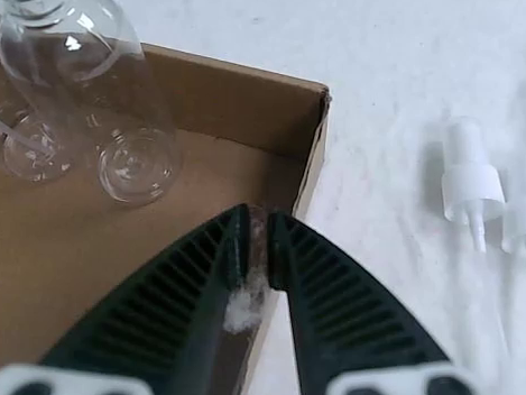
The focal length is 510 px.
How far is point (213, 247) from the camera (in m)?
0.123
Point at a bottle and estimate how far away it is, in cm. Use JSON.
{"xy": [71, 49], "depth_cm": 15.3}
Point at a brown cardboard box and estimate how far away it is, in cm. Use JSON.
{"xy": [16, 257], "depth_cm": 22.0}
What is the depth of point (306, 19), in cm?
27.8
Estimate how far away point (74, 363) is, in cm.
8.4
